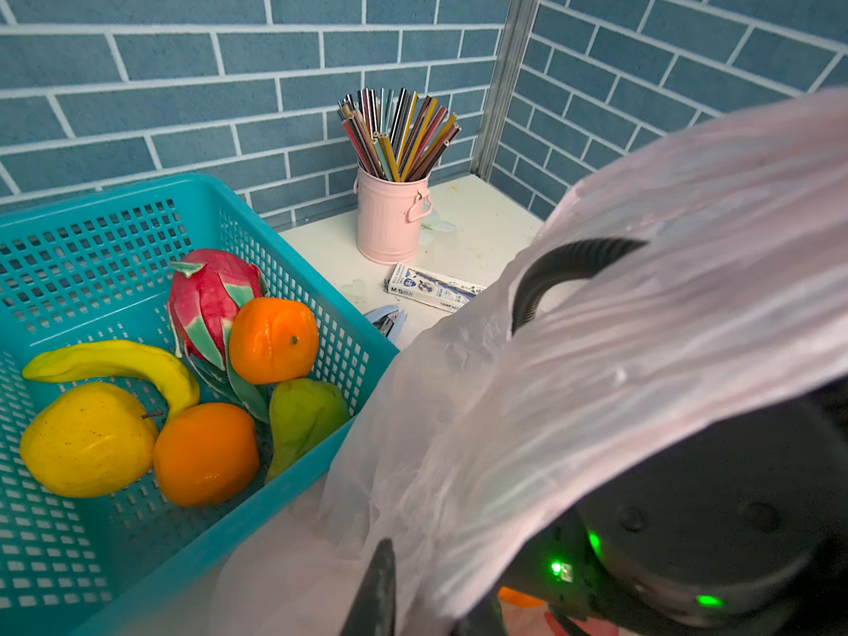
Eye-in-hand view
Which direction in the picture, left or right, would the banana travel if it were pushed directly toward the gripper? right
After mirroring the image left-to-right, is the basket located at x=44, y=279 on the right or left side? right
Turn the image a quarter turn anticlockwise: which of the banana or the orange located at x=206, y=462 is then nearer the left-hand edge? the banana
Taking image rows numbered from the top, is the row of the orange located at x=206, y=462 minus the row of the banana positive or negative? positive
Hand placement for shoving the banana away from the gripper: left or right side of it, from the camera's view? right
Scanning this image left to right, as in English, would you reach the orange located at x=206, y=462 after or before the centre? before
